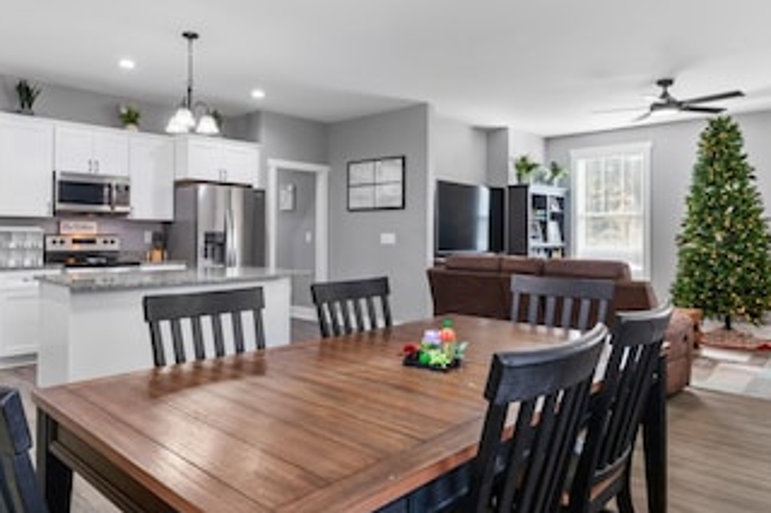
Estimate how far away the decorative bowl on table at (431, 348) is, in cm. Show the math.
Endpoints: (403, 346), (467, 346)
Actual size ≈ 20.3 cm
Size in the image = 467 - 403 = 64 px
Focal length ≈ 580 px
Distance = focal length · actual size / size in the image = 580 · 20.3 / 64 = 184.0 cm
